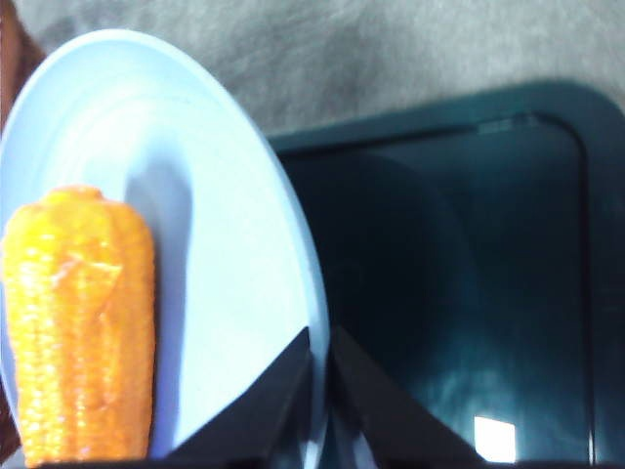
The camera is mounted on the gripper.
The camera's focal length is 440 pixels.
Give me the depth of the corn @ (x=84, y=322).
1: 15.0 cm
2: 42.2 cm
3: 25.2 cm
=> 1
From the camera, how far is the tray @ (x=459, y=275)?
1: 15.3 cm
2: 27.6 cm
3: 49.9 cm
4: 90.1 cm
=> 1
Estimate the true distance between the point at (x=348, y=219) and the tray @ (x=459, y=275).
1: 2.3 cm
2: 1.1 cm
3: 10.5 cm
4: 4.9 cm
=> 4
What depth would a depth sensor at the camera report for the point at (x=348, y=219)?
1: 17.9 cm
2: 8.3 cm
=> 1
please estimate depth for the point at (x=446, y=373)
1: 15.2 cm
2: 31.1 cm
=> 1
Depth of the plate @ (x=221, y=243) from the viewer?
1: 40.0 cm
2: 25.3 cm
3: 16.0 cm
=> 3
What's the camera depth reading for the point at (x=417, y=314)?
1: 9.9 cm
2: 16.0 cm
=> 2
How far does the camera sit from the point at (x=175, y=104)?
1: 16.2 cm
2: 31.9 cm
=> 1
